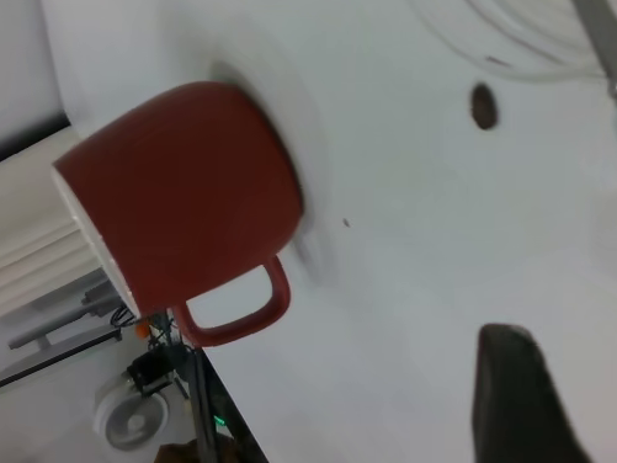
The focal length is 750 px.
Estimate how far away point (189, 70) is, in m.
0.41
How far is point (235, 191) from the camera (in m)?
0.32
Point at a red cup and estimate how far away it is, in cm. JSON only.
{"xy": [181, 192], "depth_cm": 31.1}
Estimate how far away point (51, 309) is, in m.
2.34
